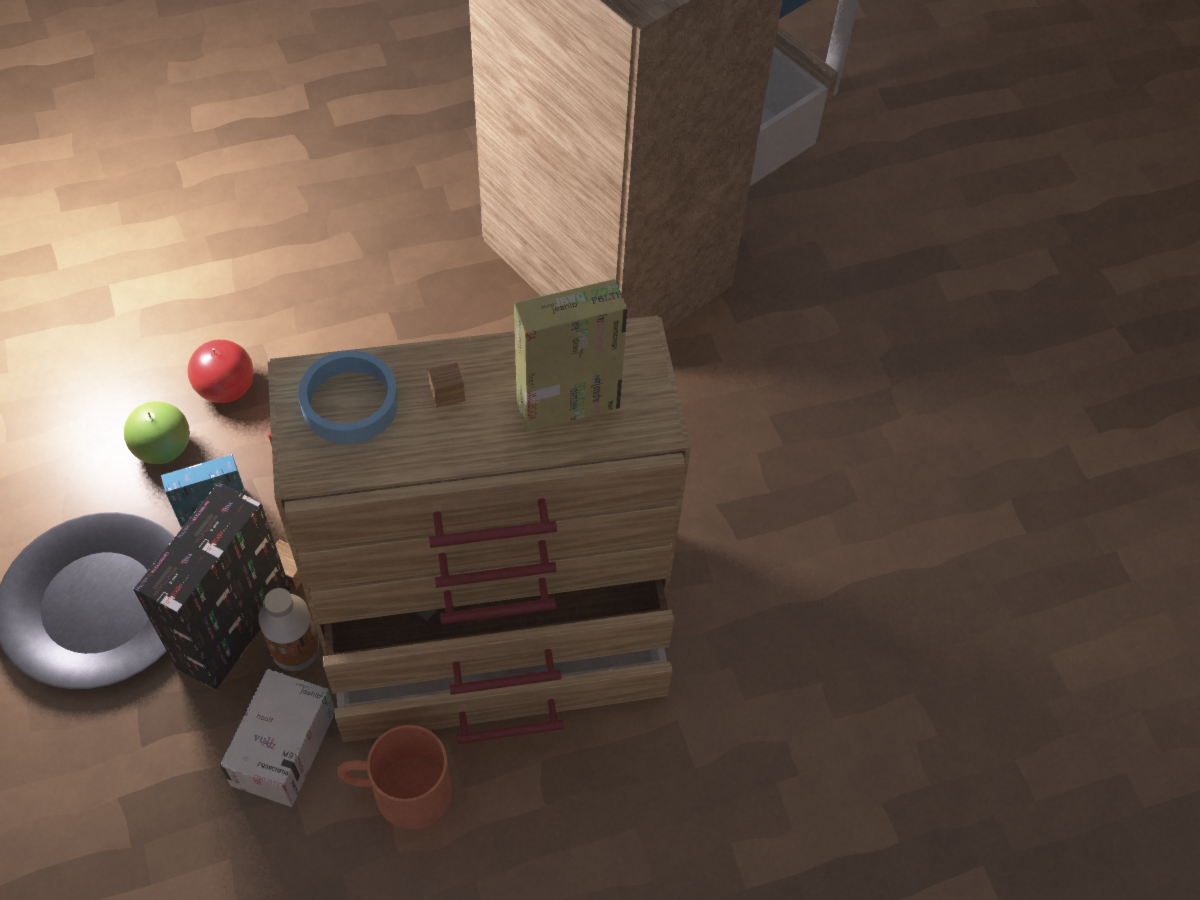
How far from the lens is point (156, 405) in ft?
5.86

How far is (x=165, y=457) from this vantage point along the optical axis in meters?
1.79

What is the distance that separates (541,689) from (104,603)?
54.7 cm

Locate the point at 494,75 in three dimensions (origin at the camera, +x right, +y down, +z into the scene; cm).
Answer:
(-12.7, -45.1, 172.9)

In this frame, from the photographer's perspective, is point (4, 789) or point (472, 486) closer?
point (472, 486)

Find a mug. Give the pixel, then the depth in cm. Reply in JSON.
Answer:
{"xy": [405, 776], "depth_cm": 161.3}

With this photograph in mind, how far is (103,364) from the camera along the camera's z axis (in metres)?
1.90

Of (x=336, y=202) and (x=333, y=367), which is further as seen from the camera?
(x=336, y=202)

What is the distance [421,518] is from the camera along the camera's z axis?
4.490ft

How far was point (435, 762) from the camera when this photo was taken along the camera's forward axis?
1.62 meters

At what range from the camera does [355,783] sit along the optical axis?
158.1cm

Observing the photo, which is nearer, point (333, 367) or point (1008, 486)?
point (333, 367)

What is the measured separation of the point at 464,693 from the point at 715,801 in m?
0.31

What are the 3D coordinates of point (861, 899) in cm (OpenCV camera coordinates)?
(28.4, 48.9, 156.0)

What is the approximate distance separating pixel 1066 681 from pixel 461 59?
50.39 inches

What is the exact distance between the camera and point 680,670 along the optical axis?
169.6 centimetres

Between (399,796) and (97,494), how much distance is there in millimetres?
559

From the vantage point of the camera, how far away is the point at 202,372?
5.962 feet
